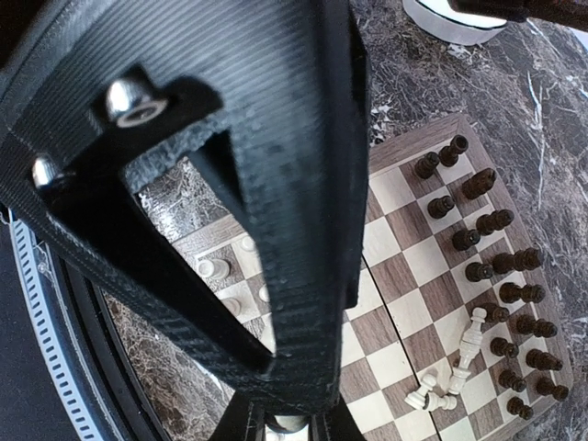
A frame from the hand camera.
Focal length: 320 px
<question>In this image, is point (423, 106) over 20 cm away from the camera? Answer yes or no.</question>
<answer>yes</answer>
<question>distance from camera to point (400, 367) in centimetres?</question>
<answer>approx. 21.1 cm</answer>
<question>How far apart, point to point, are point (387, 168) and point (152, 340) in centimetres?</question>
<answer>approx. 25.7 cm</answer>
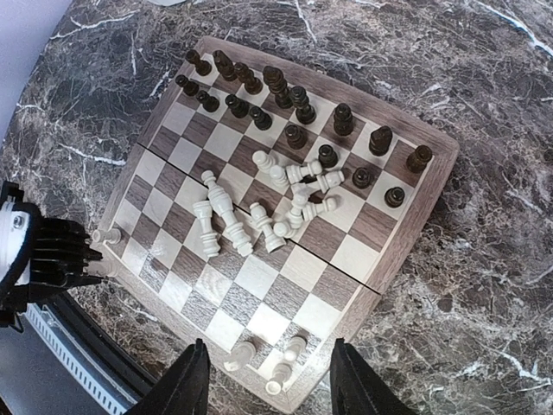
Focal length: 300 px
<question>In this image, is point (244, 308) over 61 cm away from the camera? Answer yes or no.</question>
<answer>no</answer>
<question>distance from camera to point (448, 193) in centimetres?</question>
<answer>approx. 23.2 cm</answer>
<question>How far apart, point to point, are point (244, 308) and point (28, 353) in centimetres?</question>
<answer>approx. 47.7 cm</answer>
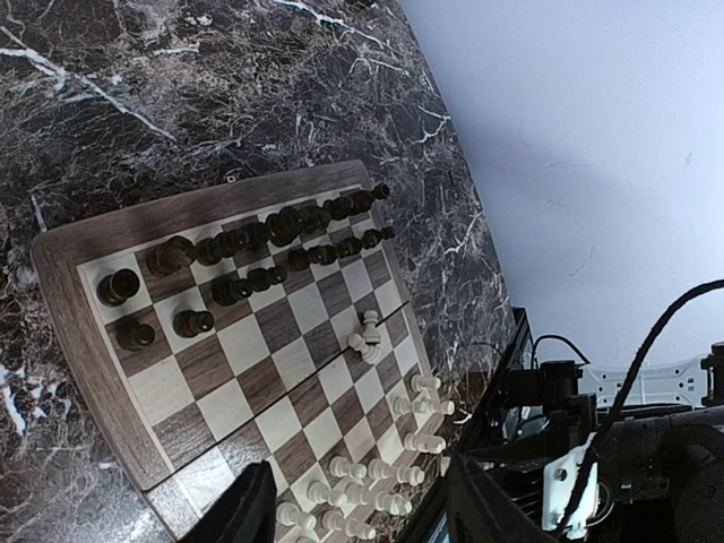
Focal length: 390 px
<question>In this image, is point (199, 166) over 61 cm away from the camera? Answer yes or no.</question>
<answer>no</answer>
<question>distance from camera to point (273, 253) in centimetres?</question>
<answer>approx. 26.2 cm</answer>
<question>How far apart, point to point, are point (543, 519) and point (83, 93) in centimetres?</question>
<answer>approx. 36.0 cm</answer>
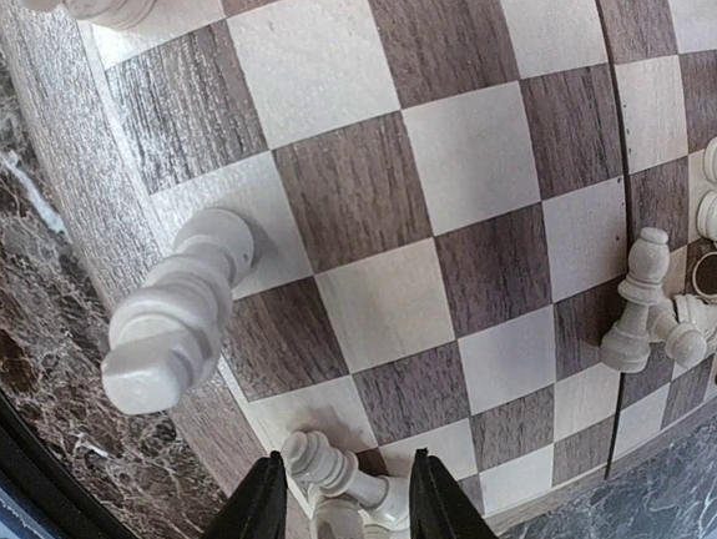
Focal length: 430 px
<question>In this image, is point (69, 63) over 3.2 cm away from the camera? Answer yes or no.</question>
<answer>yes</answer>
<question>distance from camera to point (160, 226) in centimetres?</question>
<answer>approx. 9.1 cm</answer>
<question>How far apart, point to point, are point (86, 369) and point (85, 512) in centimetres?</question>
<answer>approx. 9.8 cm</answer>
